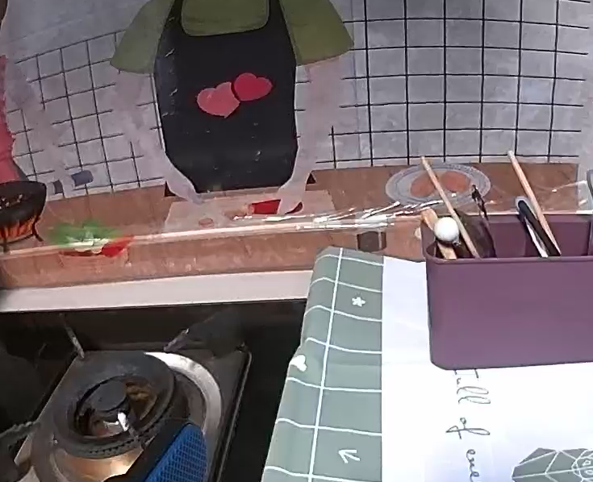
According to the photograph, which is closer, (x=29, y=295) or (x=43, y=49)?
(x=43, y=49)

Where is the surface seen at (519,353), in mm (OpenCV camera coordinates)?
(186, 95, 379)

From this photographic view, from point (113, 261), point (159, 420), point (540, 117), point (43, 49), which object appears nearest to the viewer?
point (159, 420)

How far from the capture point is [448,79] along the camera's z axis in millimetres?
491

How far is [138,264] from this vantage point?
0.630 metres

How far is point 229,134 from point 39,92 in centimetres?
27.0

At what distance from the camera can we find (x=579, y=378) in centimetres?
35.7

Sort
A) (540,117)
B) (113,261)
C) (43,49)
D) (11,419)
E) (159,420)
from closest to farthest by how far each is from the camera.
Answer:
(159,420), (11,419), (540,117), (43,49), (113,261)

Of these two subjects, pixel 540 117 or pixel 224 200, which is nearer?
pixel 540 117

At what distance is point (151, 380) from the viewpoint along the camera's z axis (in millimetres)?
393

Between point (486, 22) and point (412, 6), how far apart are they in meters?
0.080

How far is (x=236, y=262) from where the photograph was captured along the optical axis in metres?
0.608

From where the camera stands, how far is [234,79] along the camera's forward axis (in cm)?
52.6

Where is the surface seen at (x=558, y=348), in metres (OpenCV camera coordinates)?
(0.220, 0.091, 0.371)

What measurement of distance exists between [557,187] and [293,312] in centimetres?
33.5

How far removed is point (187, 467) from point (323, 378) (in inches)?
12.36

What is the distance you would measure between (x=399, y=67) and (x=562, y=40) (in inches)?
7.17

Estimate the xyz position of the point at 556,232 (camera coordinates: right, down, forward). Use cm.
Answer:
(23.3, -1.0, 40.5)

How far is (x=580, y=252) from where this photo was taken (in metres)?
0.404

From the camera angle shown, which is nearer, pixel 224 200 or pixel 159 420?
pixel 159 420

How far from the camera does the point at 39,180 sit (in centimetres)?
61.4

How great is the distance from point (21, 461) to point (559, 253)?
505 millimetres

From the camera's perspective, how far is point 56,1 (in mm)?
507
